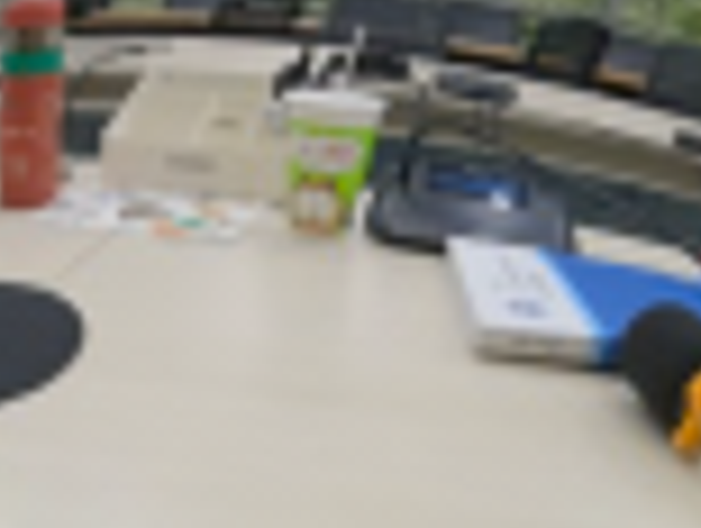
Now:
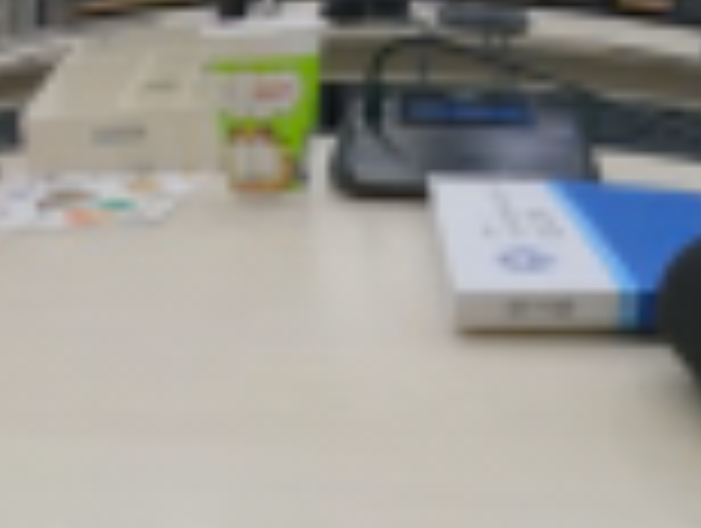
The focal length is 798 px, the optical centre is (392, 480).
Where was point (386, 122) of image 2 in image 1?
[414, 185]
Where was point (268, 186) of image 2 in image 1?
[323, 227]
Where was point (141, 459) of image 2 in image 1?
[265, 411]
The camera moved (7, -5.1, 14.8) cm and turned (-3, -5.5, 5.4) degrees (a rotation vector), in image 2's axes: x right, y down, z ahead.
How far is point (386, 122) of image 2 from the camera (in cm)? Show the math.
Match in image 1: (414, 185)
Lens distortion: too large to triangulate
Depth ≈ 59.9 cm
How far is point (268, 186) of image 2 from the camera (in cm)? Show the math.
Match in image 1: (323, 227)
Lens distortion: too large to triangulate
Depth ≈ 54.6 cm
